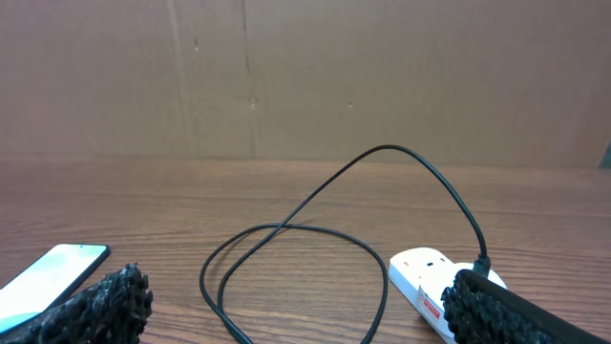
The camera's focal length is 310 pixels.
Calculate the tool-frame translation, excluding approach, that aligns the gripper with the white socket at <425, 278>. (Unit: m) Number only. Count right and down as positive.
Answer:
(+0.119, +0.149)
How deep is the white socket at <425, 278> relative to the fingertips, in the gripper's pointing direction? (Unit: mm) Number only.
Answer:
159
